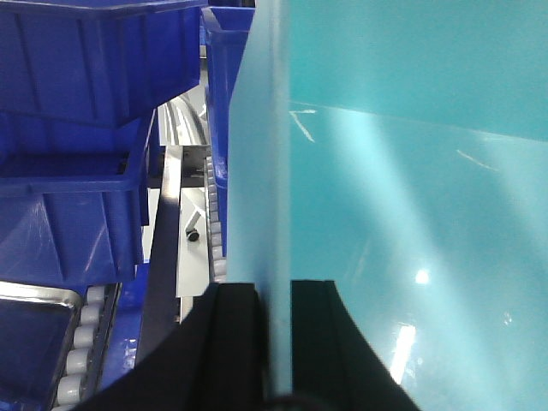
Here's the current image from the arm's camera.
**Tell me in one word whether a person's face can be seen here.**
No

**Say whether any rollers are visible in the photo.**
Yes, small pale rollers.

**Depth estimate for the aqua bin @ (411,215), please.**
~9.2 inches.

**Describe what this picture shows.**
A dark gripper is in front of a smooth, shiny teal surface, with dark blue plastic bins, metal rails and pale rollers to the left.

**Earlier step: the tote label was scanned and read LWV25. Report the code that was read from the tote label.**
The tote label read LWV25.

**How much is the distance from the aqua bin @ (411,215) to the surface at (96,384)?**
~16.6 inches.

